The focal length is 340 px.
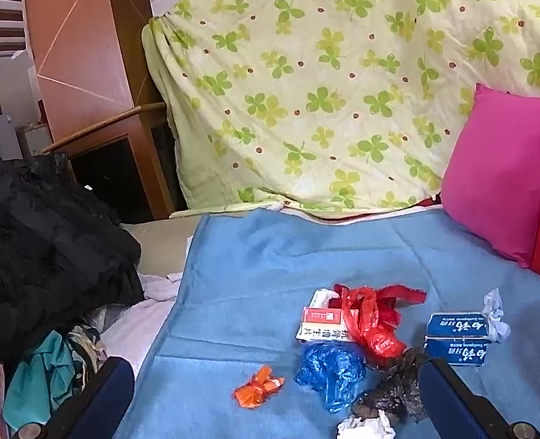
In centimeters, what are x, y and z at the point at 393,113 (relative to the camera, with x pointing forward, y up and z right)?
(102.2, 36.0, 40.1)

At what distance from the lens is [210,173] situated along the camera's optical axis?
1.15 m

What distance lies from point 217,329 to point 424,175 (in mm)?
792

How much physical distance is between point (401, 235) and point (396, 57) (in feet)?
2.12

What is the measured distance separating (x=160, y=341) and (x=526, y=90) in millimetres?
961

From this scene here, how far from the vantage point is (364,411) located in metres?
0.29

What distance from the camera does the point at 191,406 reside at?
365mm

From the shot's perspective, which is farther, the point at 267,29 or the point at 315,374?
the point at 267,29

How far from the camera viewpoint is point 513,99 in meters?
0.59

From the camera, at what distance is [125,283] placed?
0.52 meters

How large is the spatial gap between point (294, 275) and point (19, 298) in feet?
1.52

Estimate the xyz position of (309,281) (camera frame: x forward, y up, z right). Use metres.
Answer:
(0.582, -0.108, 0.069)

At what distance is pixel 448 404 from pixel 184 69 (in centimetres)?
110.8

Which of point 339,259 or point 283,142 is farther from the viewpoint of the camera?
point 283,142

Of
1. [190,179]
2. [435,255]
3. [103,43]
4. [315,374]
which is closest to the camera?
[315,374]

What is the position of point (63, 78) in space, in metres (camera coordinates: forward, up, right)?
(0.882, 0.485, -0.668)

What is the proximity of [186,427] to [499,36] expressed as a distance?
102.9 centimetres

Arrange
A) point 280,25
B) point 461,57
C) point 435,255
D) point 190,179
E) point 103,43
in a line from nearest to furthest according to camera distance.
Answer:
point 435,255 → point 461,57 → point 103,43 → point 280,25 → point 190,179

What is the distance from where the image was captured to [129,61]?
2.980ft

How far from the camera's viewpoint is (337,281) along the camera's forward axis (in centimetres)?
57.1

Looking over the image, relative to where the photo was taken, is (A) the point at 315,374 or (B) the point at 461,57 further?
(B) the point at 461,57

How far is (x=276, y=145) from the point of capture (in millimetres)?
995

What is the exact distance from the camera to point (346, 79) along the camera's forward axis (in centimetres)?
101.1
